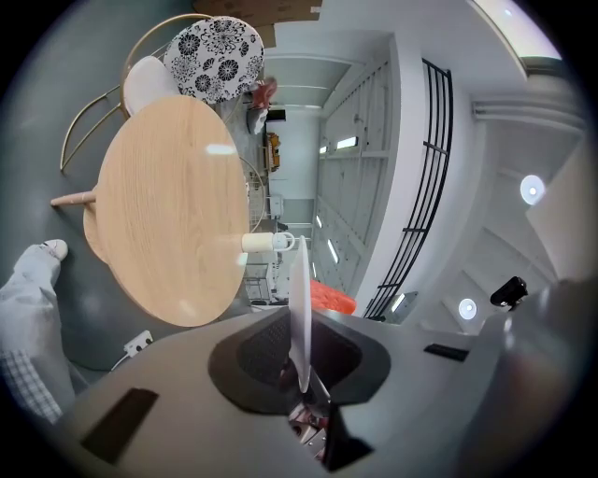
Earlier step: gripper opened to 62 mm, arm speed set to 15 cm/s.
Question: Camera distance of the spot at column 300, row 289? Roughly is fine.
Answer: ~0.1m

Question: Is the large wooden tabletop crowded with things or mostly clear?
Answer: The tabletop is mostly clear.

Question: What's the z-distance of the spot at pixel column 392, row 158 from the camera? Roughly is fine.
Answer: ~1.5m

Question: how far apart the spot at pixel column 334, row 171 and the spot at column 300, row 289
Roughly is fine.
Answer: ~4.8m

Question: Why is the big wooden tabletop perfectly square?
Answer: It isn't square; it's oval.

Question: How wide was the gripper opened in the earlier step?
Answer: The gripper was opened to 62 mm.

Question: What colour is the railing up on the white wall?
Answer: Black

